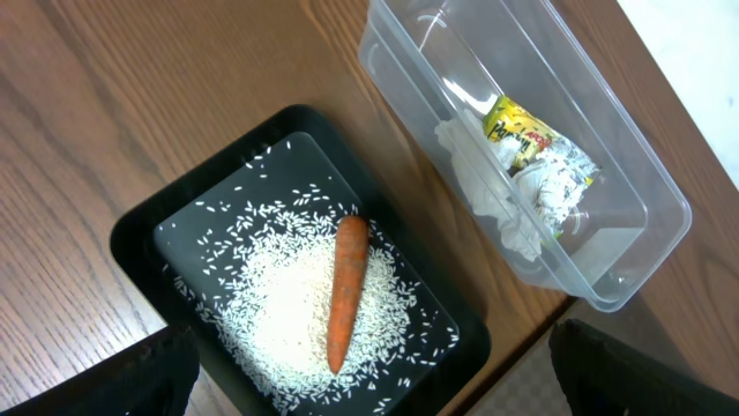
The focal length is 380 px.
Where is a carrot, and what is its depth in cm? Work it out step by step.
Position in the image: (352, 235)
Edge pixels: (341, 366), (354, 216)
Apparent size = √((354 - 341)² + (366 - 216)²) = 151 px
True size ≈ 12.5 cm
Depth = focal length · true size / apparent size = 380 · 12.5 / 151 = 31.5 cm
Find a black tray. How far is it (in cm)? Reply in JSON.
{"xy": [327, 166], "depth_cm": 33.8}
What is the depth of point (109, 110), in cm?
30.4
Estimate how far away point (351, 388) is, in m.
0.323
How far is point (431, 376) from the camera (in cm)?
34.1
